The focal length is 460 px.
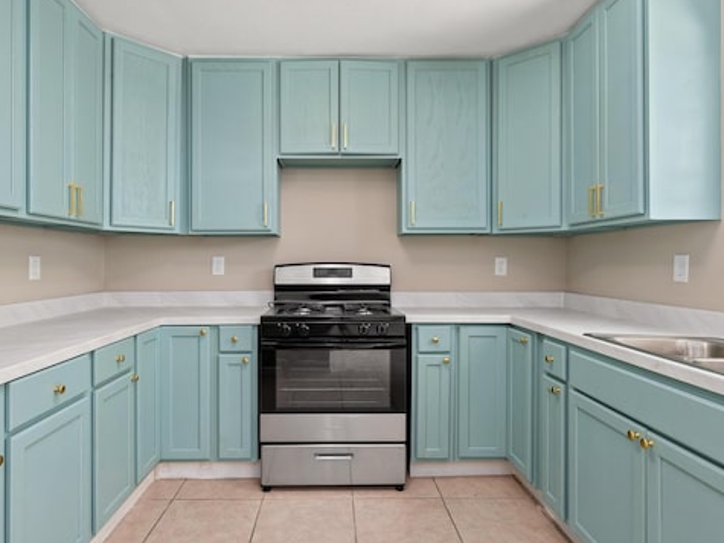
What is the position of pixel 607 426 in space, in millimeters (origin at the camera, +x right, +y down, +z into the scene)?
(892, 564, 1768)

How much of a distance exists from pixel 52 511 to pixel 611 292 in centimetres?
283

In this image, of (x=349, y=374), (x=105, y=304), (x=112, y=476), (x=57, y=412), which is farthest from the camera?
(x=105, y=304)

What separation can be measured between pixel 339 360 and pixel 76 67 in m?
1.98

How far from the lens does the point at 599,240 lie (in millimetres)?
2847

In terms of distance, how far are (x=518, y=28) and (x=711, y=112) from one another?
1.03m

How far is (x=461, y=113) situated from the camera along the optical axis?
9.46 ft

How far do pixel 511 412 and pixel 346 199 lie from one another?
1664mm

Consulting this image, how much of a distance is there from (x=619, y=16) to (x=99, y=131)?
2.61 m

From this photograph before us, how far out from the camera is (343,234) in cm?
315

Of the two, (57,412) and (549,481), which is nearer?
(57,412)

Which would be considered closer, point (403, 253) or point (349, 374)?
point (349, 374)

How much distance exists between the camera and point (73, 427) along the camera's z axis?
169cm

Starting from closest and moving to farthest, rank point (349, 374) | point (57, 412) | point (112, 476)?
1. point (57, 412)
2. point (112, 476)
3. point (349, 374)

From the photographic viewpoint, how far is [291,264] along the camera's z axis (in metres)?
3.05

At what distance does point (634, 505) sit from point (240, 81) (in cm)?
279

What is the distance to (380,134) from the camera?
112 inches

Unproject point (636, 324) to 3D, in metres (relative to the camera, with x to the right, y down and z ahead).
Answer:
(1.36, 0.26, 2.40)

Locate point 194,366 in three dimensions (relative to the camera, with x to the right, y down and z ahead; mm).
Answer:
(-941, 530, 2536)

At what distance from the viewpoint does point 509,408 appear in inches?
105

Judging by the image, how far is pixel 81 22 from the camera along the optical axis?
7.12ft

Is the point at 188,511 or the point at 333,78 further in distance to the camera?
the point at 333,78

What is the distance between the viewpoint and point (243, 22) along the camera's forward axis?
2.35m
